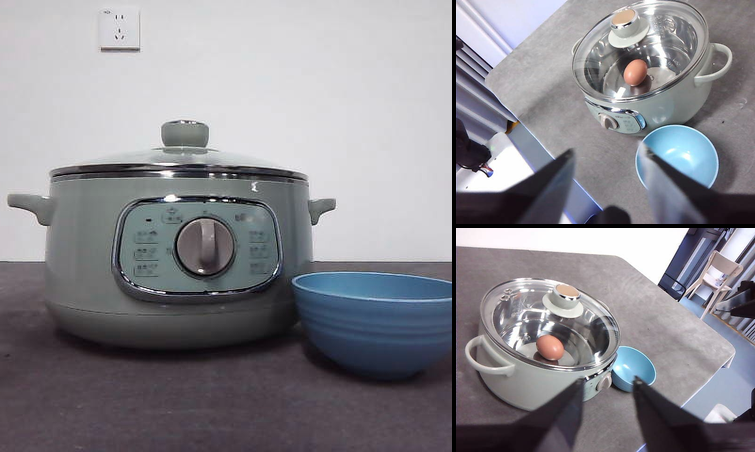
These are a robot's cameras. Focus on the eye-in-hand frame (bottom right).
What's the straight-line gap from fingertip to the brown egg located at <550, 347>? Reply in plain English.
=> 27.8 cm.
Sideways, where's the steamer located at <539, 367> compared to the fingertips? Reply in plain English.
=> I'd say 9.3 cm left.
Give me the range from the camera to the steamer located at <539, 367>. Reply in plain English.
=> It's about 28.6 cm away.
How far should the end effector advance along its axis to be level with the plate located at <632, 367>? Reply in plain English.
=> I'd say 35.5 cm.
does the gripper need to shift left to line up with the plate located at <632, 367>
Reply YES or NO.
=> NO
